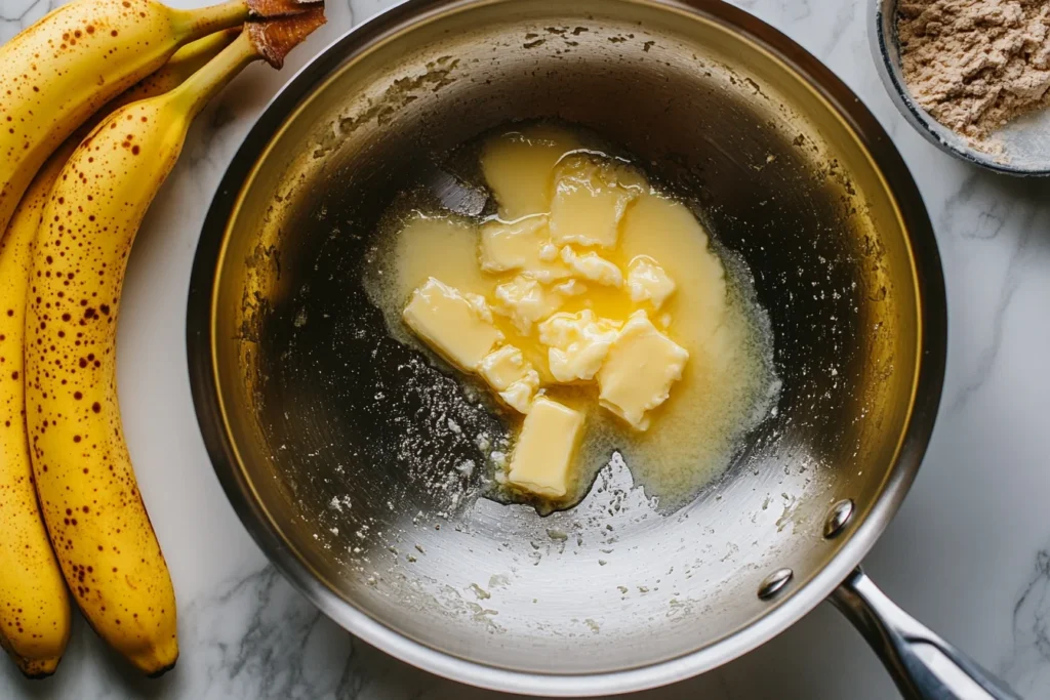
Q1. Okay, and how long is the melted butter located at (690, 315)? Use mm. Leave out the unit.
A1. 140

Q2. Before the grasp: does the pat of butter located at (640, 370) fit within a 40mm grip aperture?
A2. yes

Q3. How far does the camera sit from the melted butter located at (690, 315)? Use mm. Leave out the unit.
A3. 401

